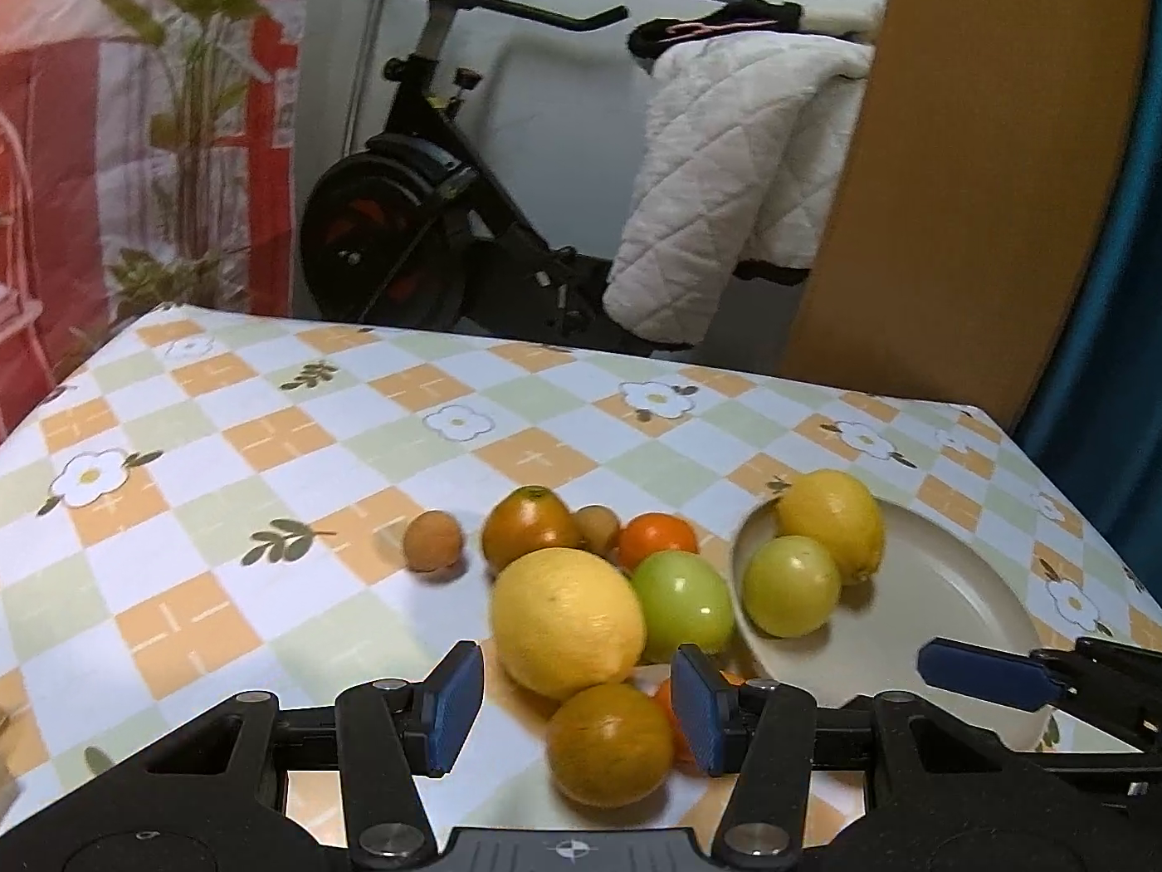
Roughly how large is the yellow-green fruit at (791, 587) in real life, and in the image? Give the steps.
True size ≈ 4.7 cm
Endpoints: (791, 536), (791, 639)
Size in pixels = 639 - 536 = 103 px
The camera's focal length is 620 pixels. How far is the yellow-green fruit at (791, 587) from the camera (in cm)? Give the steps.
Distance from the camera = focal length × true size / size in pixels = 620 × 4.7 / 103 = 28.3 cm
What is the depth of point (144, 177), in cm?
62.9
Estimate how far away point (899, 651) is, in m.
0.28
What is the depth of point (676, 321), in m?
0.85
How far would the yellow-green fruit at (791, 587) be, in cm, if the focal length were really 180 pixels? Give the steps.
Distance from the camera = focal length × true size / size in pixels = 180 × 4.7 / 103 = 8.2 cm
